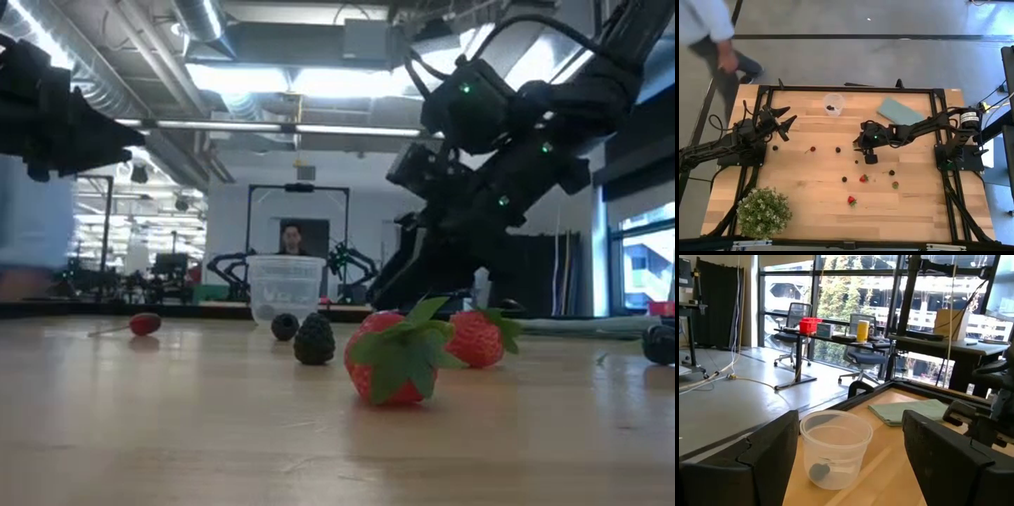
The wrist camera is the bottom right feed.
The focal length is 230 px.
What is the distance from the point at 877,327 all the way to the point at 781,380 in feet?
5.530

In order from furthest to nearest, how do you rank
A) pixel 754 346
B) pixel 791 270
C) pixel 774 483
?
pixel 754 346 > pixel 791 270 > pixel 774 483

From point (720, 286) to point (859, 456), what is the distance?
4.922 m

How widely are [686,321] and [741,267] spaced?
1.676 meters

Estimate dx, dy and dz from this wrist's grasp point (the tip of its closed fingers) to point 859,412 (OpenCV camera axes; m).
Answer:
(0.032, 0.064, 0.494)

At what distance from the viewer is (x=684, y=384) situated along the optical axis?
2.668 meters

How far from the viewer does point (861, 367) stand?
3212 millimetres

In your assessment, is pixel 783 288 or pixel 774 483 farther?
pixel 783 288

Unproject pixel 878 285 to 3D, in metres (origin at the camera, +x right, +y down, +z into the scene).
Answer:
(0.472, -1.435, 3.445)

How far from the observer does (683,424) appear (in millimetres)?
1848

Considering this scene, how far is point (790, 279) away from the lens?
13.596ft

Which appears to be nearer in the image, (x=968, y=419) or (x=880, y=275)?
(x=968, y=419)

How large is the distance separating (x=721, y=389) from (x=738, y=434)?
1099 millimetres

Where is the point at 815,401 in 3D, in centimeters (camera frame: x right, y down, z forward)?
(-37.5, 24.6, 268.1)

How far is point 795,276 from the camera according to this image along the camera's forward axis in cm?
406.8

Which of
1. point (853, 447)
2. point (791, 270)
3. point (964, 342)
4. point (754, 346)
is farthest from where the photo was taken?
point (754, 346)

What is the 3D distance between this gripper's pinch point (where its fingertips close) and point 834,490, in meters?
0.259

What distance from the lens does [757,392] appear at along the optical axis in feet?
8.862

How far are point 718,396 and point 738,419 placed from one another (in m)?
0.618

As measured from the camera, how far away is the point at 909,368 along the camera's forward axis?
10.334ft

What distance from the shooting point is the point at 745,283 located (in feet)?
14.438

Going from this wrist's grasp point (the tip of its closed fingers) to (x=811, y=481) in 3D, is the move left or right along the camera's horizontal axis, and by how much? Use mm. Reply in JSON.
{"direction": "left", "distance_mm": 56}

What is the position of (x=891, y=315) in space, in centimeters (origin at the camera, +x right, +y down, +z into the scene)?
(66.9, -98.0, 344.8)

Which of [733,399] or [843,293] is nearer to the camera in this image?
[733,399]

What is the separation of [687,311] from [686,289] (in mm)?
284

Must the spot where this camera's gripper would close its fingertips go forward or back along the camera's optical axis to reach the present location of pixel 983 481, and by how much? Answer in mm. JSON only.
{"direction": "back", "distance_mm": 51}

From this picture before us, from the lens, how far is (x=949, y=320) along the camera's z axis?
3.836ft
